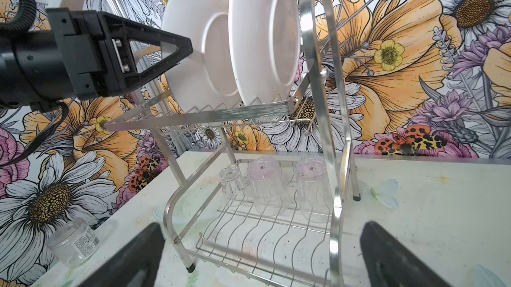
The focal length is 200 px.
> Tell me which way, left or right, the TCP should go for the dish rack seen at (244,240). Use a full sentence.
With respect to the fingers, the dish rack seen at (244,240) is located on the left.
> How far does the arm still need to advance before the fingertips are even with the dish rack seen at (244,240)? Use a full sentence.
Counting only the direction the gripper points, the dish rack seen at (244,240) is ahead of the jaw tips by 22.8 cm.
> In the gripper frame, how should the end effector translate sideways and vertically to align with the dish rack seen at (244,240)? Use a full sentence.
Aligning the claw with the dish rack seen at (244,240) in the gripper frame takes 3.5 cm to the left and 34.5 cm down.
